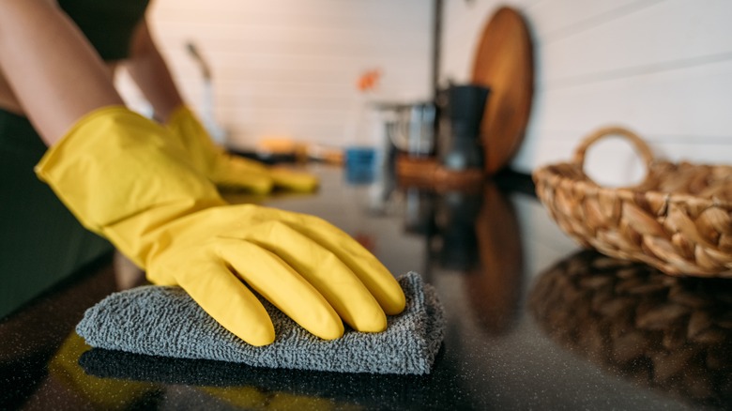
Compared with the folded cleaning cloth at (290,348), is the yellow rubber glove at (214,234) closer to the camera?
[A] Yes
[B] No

B

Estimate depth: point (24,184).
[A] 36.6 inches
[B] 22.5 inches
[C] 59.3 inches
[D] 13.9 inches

B

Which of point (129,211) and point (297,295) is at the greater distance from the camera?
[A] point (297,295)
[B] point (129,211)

B

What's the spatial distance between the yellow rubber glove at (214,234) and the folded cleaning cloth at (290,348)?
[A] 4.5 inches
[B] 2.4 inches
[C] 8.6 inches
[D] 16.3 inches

A

